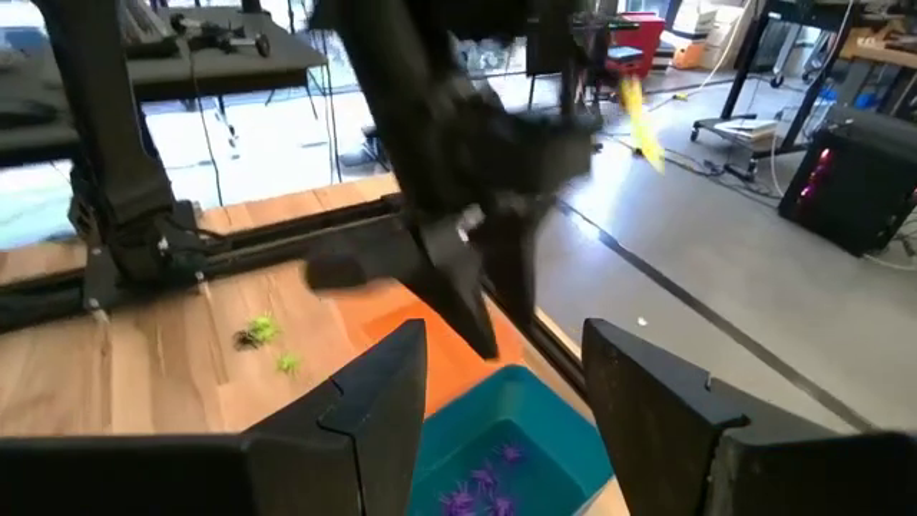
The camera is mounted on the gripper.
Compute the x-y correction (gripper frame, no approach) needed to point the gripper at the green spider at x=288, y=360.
Just 20.1 cm to the left and 22.0 cm down.
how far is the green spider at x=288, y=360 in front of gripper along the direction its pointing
Something like 32.6 cm.
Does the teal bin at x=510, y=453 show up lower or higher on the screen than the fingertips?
The teal bin at x=510, y=453 is lower in the 2D image.
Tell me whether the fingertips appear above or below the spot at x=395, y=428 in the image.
In the image, the fingertips are above the spot at x=395, y=428.
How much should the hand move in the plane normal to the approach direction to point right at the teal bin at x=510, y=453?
To line the gripper up with the teal bin at x=510, y=453 in its own frame, it should move 2.8 cm to the right and 25.7 cm down.
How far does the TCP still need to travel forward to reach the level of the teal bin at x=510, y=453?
Around 23.4 cm forward.
